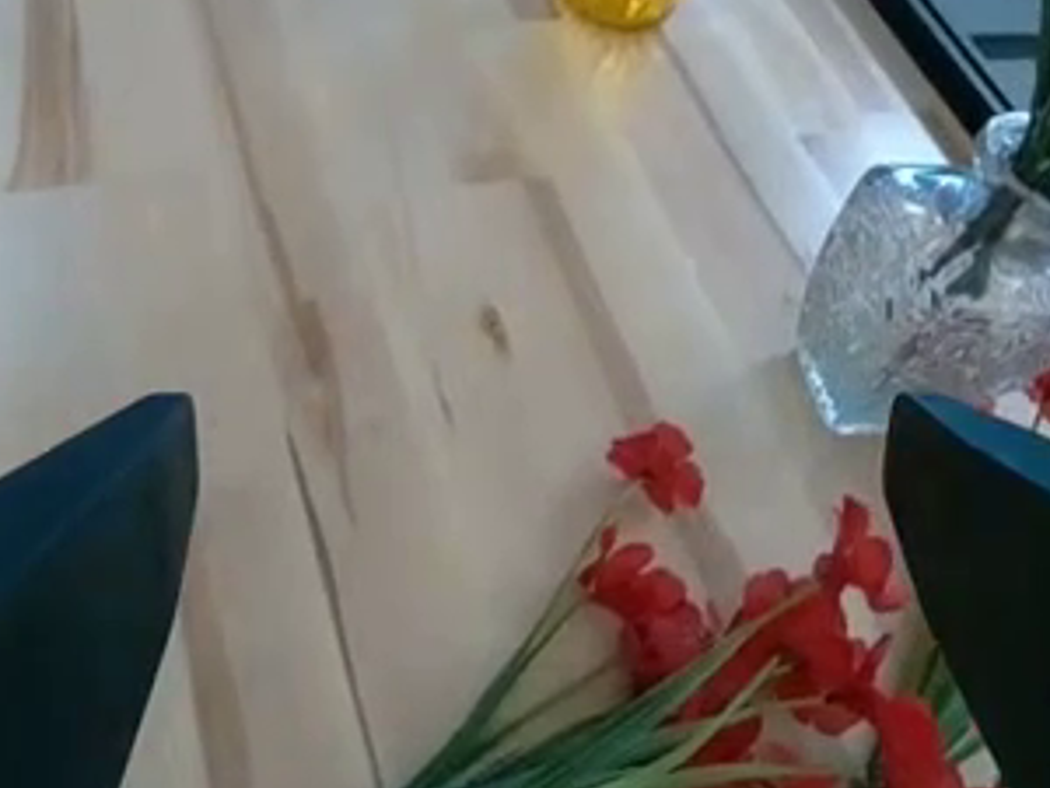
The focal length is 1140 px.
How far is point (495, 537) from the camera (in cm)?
36.6
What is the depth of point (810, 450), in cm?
41.4
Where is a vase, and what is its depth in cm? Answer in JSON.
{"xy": [946, 292], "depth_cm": 36.0}
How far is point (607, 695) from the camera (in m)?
0.34
